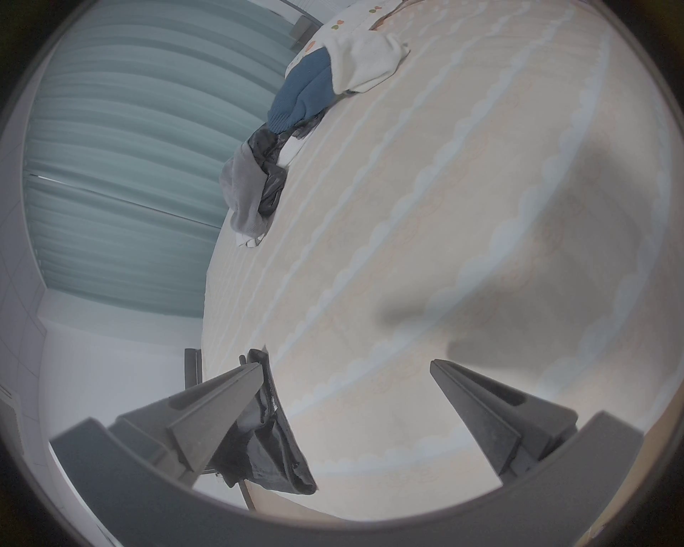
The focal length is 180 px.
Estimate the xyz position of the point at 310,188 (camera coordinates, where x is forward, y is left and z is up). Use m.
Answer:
(0.263, 0.048, 0.130)

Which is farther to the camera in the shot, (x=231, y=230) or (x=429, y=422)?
(x=231, y=230)

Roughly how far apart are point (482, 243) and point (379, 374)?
0.379 feet

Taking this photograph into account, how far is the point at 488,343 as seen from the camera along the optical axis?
0.271 feet

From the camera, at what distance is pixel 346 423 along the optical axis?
0.137 m

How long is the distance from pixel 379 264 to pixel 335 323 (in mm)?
70

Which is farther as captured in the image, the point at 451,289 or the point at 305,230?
the point at 305,230

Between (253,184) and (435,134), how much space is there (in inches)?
13.28

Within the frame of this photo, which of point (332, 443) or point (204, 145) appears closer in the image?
point (332, 443)

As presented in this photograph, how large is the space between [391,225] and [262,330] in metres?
0.268

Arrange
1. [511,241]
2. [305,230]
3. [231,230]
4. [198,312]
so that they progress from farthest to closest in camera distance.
[198,312], [231,230], [305,230], [511,241]

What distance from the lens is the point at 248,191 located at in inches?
12.71

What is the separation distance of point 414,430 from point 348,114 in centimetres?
38.7

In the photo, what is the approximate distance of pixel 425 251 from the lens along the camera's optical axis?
0.401ft

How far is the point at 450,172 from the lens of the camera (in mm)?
115

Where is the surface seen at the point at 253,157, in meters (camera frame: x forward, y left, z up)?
(0.329, 0.188, 0.248)

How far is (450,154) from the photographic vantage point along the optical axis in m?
0.116

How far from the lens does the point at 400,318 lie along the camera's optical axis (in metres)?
0.127

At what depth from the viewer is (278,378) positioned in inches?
9.11

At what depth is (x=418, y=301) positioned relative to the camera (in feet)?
0.392

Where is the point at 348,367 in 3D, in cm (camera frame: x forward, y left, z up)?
(15.1, -0.6, -8.1)

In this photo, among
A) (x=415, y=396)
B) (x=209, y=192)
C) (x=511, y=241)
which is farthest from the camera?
(x=209, y=192)
